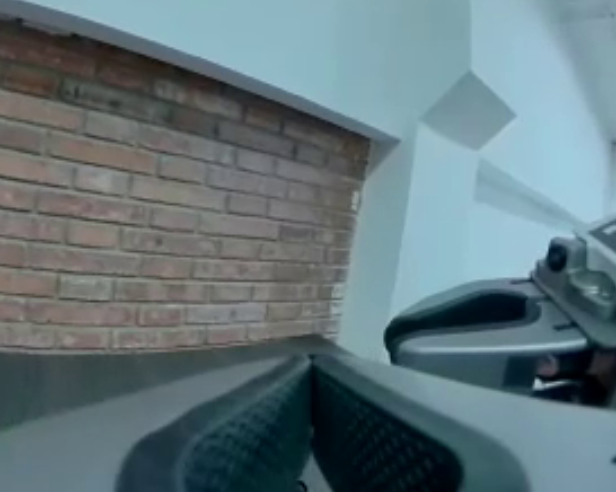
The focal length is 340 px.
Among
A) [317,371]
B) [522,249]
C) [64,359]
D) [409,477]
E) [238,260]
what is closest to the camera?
[409,477]

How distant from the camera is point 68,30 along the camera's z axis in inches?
18.80

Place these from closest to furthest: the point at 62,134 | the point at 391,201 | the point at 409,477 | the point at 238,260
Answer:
1. the point at 409,477
2. the point at 62,134
3. the point at 238,260
4. the point at 391,201

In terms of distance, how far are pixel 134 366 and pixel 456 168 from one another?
3.642 ft

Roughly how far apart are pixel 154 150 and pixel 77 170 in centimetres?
16.9

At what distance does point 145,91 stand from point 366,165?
71.3 cm

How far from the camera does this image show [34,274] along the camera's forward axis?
23.25 inches

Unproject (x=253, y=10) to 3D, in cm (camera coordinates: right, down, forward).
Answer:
(-11.8, -50.5, 61.9)

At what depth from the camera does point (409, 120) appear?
0.957 metres

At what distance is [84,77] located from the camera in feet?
1.846

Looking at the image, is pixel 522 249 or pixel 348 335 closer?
pixel 348 335

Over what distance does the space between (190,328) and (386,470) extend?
826 millimetres

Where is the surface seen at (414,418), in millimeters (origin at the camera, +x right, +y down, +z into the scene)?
(24, 40, 75)

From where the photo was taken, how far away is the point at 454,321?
22.0cm

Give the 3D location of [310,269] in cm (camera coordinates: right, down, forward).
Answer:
(0.7, 7.2, 103.1)

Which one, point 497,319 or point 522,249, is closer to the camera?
point 497,319

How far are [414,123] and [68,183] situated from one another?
91.2cm

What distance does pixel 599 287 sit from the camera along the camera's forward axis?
16.3 cm

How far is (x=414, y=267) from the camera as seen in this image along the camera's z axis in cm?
103.8

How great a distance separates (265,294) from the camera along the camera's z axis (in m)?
0.947

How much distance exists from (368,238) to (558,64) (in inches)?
93.11

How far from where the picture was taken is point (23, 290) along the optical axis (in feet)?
1.907

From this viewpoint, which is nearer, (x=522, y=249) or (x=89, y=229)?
(x=89, y=229)
